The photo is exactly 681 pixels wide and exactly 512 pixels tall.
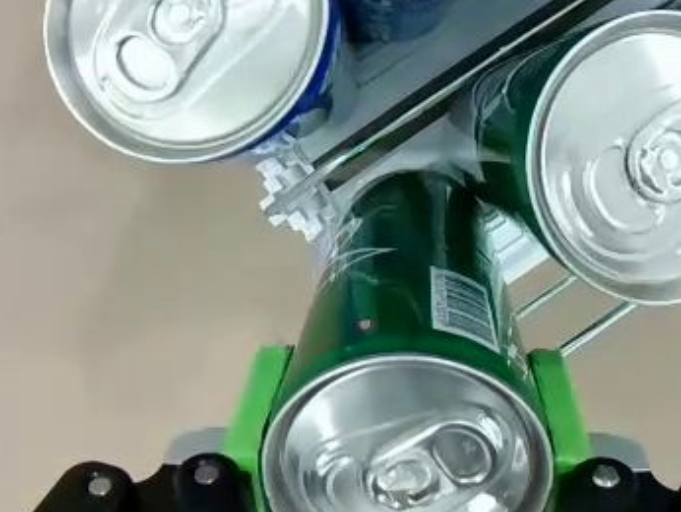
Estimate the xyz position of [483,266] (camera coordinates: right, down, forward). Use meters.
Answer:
(0.031, 0.003, 0.152)

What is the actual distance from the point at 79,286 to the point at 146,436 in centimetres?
6.8

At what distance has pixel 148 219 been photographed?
26.8 cm

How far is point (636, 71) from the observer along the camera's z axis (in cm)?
11.2

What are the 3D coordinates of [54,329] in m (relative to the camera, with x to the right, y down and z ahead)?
(-0.120, 0.032, 0.279)

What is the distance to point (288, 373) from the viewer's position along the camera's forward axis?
11.8 centimetres

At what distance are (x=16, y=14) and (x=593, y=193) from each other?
0.800 feet

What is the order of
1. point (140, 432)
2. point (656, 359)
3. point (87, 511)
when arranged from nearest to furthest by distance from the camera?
point (87, 511)
point (656, 359)
point (140, 432)

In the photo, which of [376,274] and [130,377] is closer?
[376,274]

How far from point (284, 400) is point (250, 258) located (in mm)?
160

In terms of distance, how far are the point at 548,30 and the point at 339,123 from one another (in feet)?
0.272

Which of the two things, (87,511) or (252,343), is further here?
(252,343)

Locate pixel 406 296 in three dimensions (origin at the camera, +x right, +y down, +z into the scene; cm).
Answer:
(1.2, 0.7, 12.5)

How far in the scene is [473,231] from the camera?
0.174 meters

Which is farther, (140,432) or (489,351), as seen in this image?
(140,432)

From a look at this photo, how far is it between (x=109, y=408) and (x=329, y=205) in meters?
0.128

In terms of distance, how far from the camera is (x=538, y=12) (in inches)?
9.36

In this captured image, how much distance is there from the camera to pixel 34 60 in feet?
0.856

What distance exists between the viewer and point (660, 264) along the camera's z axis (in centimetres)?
11.7

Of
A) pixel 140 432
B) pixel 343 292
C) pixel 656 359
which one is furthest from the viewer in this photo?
pixel 140 432

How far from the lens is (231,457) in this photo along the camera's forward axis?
0.371ft

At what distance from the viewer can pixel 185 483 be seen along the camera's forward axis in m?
0.106
